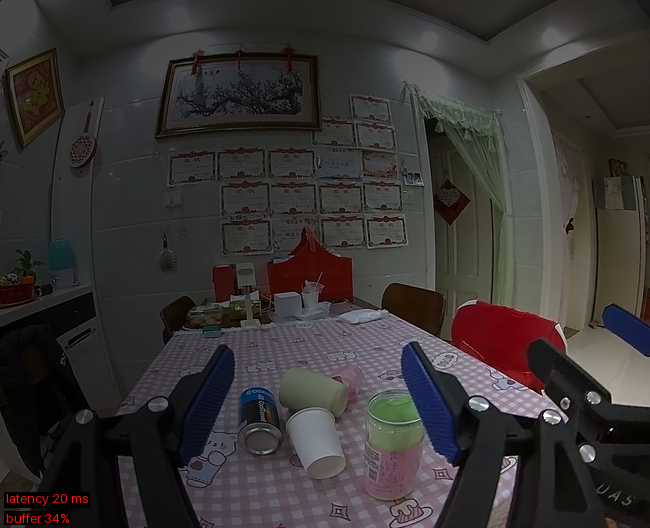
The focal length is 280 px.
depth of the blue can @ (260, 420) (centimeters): 34
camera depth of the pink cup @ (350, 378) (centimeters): 49
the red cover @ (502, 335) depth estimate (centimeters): 73
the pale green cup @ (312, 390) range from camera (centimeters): 43
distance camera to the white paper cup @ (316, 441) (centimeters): 31
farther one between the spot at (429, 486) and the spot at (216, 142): spot at (216, 142)
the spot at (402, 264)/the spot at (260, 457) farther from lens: spot at (402, 264)
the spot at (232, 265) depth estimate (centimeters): 141
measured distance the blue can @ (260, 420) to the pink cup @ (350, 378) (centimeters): 20
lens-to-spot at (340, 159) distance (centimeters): 158
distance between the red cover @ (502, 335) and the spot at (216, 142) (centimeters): 162
